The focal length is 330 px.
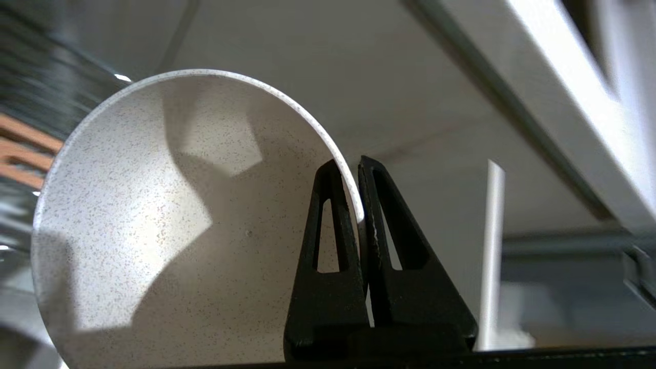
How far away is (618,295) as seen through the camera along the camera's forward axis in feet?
1.853

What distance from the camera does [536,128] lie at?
0.385 metres

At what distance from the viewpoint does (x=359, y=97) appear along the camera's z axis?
1.350 ft

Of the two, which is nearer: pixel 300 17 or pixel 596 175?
pixel 300 17

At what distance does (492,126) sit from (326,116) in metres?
0.210

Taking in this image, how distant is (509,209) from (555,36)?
0.325 meters

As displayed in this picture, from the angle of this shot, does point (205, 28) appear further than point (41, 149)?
Yes

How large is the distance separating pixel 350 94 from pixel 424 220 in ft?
0.574

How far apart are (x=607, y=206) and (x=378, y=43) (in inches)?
16.27

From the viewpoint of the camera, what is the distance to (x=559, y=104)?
12.96 inches

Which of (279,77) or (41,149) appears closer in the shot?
(41,149)

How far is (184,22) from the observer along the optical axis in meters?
0.375

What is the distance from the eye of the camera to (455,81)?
1.158ft

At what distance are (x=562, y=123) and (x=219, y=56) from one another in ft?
1.292

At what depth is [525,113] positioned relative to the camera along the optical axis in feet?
1.208

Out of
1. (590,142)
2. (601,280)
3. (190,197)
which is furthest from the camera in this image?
(601,280)

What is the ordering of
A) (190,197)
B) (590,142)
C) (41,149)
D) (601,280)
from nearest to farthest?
(190,197) < (41,149) < (590,142) < (601,280)

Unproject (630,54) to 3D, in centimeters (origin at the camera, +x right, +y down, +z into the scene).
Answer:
(50.9, -22.7, 55.5)

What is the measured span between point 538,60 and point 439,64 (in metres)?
0.087

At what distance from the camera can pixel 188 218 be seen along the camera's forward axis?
0.174m

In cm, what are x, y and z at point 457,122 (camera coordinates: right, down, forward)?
(16.1, -8.2, 40.8)

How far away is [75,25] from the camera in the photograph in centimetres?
35.0

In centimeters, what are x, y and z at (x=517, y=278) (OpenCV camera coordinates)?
(35.8, 16.7, 62.1)
